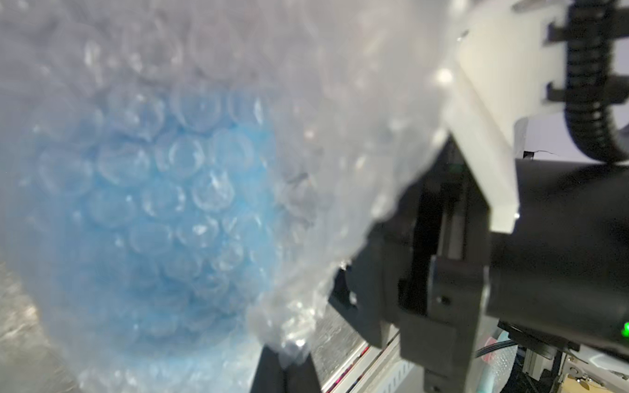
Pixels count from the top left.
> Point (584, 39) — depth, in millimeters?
81 millimeters.
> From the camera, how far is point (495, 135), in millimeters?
96 millimeters.
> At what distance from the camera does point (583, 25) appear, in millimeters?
80 millimeters.
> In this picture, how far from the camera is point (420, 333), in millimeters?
102 millimeters.
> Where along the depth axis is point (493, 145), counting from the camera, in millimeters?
92 millimeters.
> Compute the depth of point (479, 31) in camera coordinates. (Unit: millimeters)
86 millimeters.
